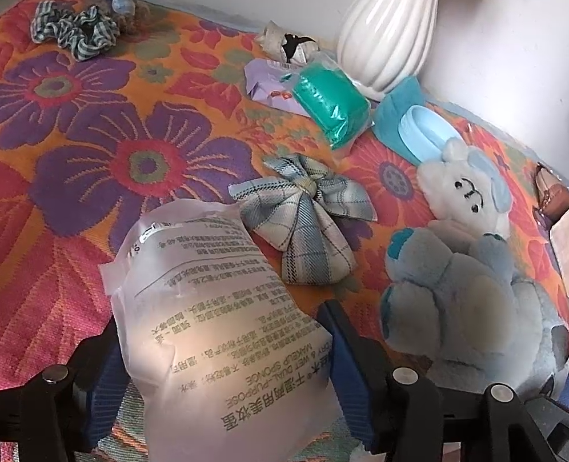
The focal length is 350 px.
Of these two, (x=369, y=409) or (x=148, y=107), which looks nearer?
(x=369, y=409)

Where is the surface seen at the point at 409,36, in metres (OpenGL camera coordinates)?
(0.114, 0.163, -0.258)

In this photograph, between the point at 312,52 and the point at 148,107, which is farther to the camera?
the point at 312,52

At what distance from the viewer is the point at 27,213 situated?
0.394 ft

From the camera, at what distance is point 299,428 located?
0.092 meters

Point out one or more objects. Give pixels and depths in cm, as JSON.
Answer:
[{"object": "green pouch", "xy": [328, 101], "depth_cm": 20.5}, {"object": "plaid scrunchie", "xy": [76, 27], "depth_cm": 19.2}, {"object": "floral cloth", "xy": [2, 188], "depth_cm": 12.1}, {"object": "frosted plastic sponge packet", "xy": [214, 324], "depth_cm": 8.3}, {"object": "plaid bow", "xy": [300, 223], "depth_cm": 16.0}]

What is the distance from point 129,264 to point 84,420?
4.6 centimetres

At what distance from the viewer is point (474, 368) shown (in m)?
0.124

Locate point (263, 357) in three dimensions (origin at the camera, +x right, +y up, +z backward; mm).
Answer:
(-5, -32, -85)

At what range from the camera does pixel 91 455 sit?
0.080m

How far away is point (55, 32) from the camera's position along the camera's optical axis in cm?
18.1

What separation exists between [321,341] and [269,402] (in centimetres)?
2.4

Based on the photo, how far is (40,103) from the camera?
15.9 centimetres

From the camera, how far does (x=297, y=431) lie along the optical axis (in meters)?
0.092

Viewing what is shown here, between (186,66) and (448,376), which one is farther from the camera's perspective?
(186,66)

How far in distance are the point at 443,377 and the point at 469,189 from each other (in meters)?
0.135

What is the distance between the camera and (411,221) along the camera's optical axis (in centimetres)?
21.6

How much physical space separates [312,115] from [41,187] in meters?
0.162
